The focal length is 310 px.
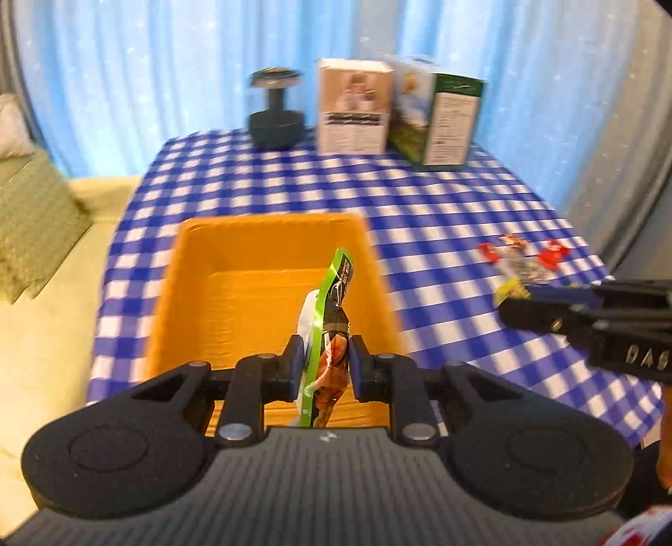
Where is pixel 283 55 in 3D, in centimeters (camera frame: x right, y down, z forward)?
(-12.0, -57.2, 70.9)

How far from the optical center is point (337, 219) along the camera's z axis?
1.171 ft

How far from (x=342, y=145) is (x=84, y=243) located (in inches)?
36.82

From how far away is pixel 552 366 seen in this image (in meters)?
0.295

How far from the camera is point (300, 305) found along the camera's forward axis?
34.9cm

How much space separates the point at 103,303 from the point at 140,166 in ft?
2.882

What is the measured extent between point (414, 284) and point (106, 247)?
0.978 meters

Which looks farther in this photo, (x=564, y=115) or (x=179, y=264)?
(x=564, y=115)

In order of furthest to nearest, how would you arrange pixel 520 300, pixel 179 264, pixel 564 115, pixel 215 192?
pixel 564 115
pixel 215 192
pixel 179 264
pixel 520 300

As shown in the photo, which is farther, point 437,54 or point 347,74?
point 437,54

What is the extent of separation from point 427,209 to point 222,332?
36.5 centimetres

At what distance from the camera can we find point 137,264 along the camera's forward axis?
37.0 centimetres

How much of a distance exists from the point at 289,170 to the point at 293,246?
24.5 cm

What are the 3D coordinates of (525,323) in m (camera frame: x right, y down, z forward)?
(0.106, 0.031, 0.142)

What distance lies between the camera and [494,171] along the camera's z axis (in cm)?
61.6

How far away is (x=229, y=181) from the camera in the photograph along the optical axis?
0.519 metres

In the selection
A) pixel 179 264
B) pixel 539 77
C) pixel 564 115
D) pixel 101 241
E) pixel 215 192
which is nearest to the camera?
pixel 179 264

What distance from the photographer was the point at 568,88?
637 mm

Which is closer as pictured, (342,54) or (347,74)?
(347,74)

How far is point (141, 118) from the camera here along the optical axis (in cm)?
82.7

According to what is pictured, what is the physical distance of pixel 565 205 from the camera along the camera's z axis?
40.04 inches

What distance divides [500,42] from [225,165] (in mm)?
844

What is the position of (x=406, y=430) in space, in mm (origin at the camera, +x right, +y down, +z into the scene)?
(17, 36, 60)
